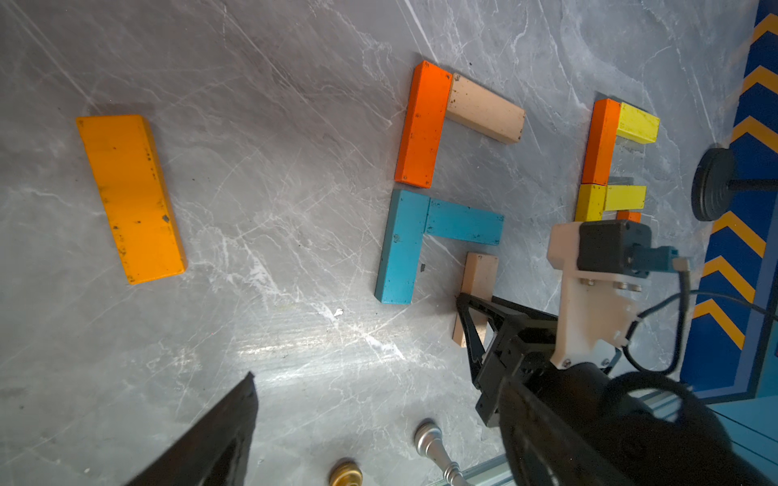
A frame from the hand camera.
What left-right and up-down translation of the end effector aligns it with the top tan plank seen at (484, 111), leaving depth alone?
right by 9.2 cm / up by 7.3 cm
What left-right and up-down translation of the end effector aligns it with the amber plank seen at (131, 198), leaving depth alone?
left by 14.0 cm / up by 3.8 cm
What left-right and up-down translation of the end effector aligns it with the orange plank seen at (422, 123), leaving depth alone?
right by 3.4 cm / up by 6.7 cm
Advance the TCP 30 cm along its approach direction: would it remain short of the teal crossbar? Reply YES or NO.
NO
What's the lateral misalignment of the teal plank seen at (400, 248) relative to the jaws?
right by 1.6 cm
